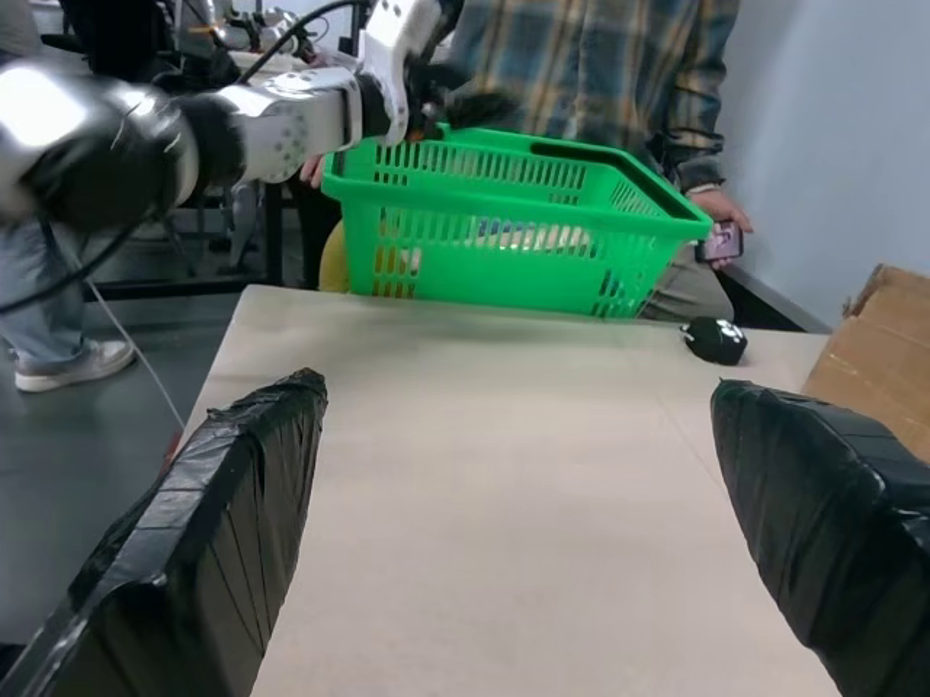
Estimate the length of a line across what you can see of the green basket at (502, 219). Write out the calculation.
Physical span ≈ 36.4 cm
Edge pixels: (342, 204), (700, 238)
Span in pixels = √((700 − 342)² + (238 − 204)²) = 360 px
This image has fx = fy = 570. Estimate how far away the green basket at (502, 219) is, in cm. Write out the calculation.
Distance from the camera = focal length × physical span ÷ span in pixels = 570 × 36.4 ÷ 360 = 57.6 cm
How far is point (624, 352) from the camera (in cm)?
57.3
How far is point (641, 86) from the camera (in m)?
0.92
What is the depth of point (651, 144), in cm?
97.3
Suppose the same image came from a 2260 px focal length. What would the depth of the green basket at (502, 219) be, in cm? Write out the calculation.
Distance from the camera = focal length × physical span ÷ span in pixels = 2260 × 36.4 ÷ 360 = 228.5 cm
